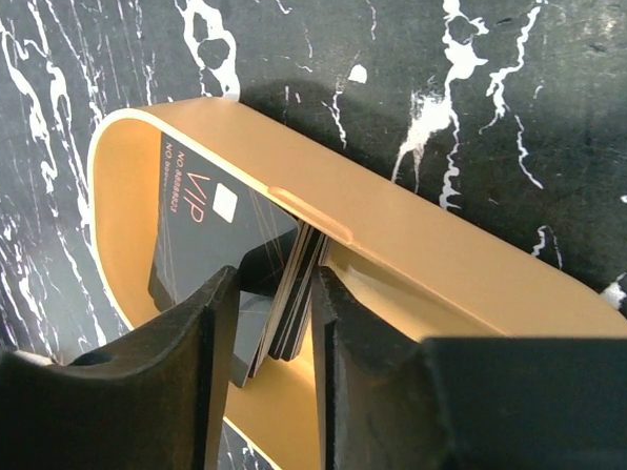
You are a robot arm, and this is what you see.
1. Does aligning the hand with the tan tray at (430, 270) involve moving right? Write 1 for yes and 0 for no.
1
